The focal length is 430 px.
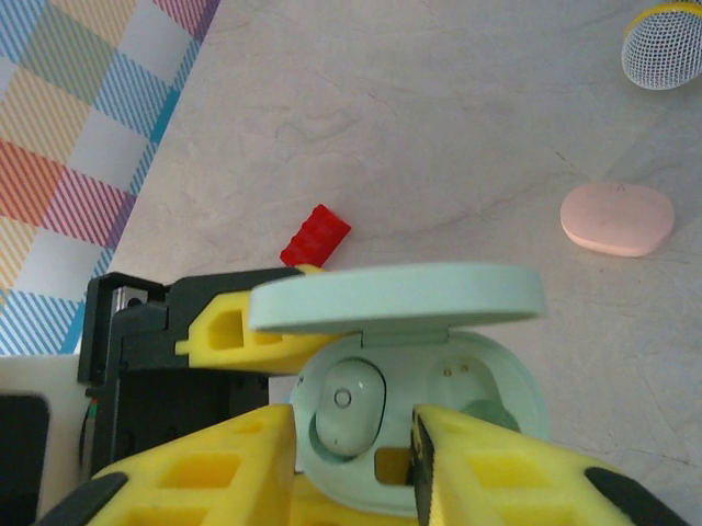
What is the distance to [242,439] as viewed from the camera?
74 millimetres

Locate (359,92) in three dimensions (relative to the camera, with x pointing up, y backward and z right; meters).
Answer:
(0.170, -0.426, 0.013)

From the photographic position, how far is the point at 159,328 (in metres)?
0.120

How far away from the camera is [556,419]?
0.265 metres

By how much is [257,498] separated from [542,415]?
2.41 inches

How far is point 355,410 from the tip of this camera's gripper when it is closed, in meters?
0.005

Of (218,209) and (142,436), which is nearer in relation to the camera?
(142,436)

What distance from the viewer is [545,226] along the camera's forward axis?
0.299 metres

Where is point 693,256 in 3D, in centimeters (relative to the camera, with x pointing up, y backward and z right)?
(0.4, -25.1, 20.4)

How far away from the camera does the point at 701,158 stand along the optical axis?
0.859ft

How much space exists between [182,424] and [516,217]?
0.262m

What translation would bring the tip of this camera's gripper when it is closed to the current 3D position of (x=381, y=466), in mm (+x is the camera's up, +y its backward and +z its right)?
(-10, -3, 6)

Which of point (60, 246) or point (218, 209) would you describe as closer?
point (218, 209)

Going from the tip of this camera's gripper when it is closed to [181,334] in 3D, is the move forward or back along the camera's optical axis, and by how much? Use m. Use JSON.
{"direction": "forward", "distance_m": 0.025}

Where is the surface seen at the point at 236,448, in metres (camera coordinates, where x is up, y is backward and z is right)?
(-0.030, -0.071, -0.018)

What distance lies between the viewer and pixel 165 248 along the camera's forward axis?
52.6cm

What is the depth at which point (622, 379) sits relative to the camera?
0.253 m

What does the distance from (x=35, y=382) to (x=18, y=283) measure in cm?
55.8

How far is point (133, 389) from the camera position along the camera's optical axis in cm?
12.2

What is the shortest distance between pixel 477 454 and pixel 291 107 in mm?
459

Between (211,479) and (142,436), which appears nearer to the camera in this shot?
(211,479)

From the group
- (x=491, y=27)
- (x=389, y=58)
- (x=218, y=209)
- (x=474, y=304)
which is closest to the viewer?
(x=474, y=304)

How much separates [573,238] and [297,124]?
0.302 meters

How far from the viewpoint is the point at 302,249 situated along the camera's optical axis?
1.252ft

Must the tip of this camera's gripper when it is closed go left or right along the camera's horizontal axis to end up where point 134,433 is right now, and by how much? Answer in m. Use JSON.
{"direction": "left", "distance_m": 0.061}

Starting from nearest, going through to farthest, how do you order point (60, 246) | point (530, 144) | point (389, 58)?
point (530, 144) → point (389, 58) → point (60, 246)

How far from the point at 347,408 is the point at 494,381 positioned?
3.3cm
